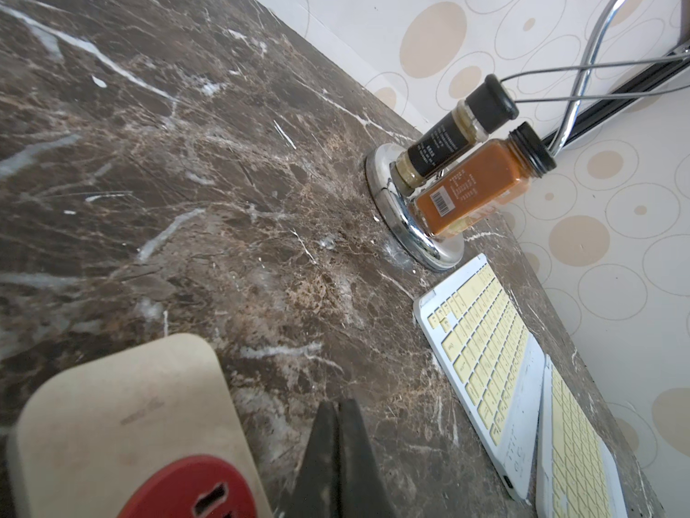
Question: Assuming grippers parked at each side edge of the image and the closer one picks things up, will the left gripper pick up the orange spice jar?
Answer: no

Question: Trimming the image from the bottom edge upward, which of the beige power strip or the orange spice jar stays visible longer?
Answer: the orange spice jar

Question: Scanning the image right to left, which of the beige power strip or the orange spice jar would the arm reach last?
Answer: the beige power strip

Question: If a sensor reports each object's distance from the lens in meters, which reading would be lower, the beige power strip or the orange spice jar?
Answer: the beige power strip

